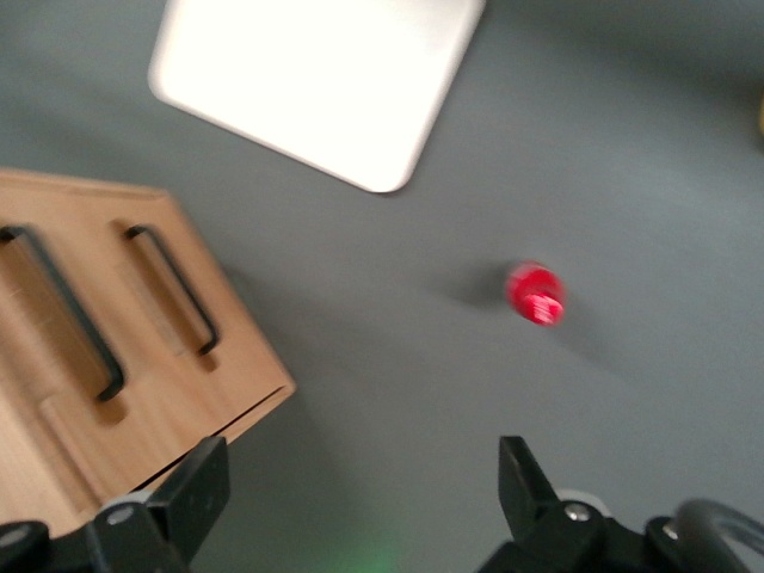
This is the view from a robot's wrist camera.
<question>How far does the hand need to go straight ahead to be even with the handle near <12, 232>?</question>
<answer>The handle near <12, 232> is 23.4 centimeters ahead.</answer>
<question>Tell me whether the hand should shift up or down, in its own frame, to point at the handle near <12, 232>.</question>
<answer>Go up.</answer>
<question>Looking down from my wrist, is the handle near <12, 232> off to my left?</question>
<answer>Yes.</answer>
